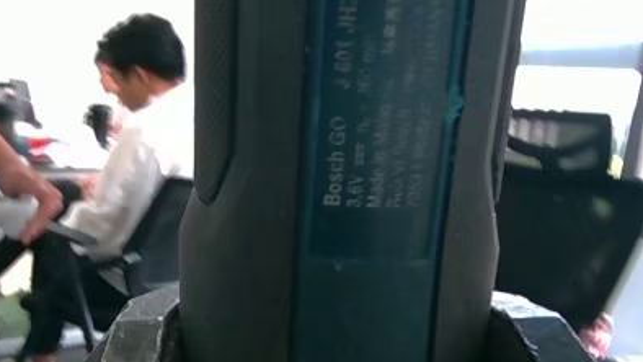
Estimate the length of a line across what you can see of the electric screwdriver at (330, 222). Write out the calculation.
Real size ≈ 3.4 cm
Edges: (185, 217), (495, 229)
Size in the image = √((495 − 185)² + (229 − 217)²) = 310 px
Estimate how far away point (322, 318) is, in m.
0.066
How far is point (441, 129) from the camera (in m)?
0.062
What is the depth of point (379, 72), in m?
0.060
